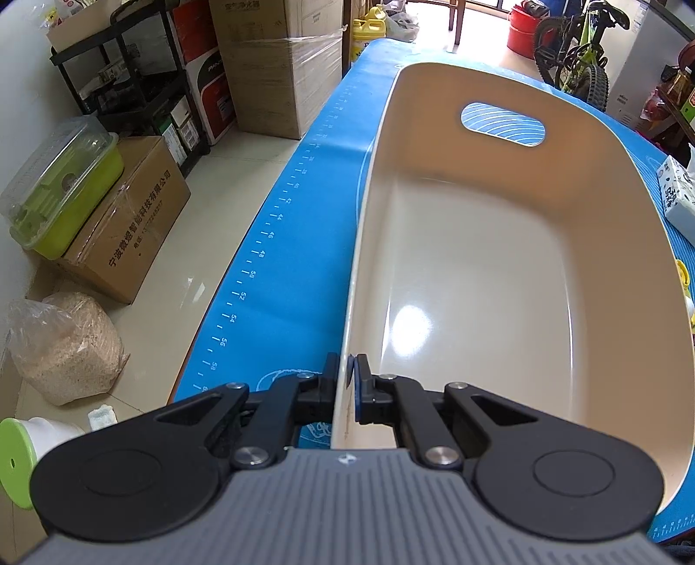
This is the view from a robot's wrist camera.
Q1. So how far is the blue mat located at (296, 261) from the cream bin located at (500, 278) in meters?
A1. Approximately 0.166 meters

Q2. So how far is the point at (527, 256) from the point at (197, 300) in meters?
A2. Approximately 0.696 meters

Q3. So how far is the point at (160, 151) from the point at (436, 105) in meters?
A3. Approximately 0.733 meters

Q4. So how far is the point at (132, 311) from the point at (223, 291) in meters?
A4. Approximately 0.647 meters

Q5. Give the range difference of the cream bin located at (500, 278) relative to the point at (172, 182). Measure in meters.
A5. Approximately -0.511 meters

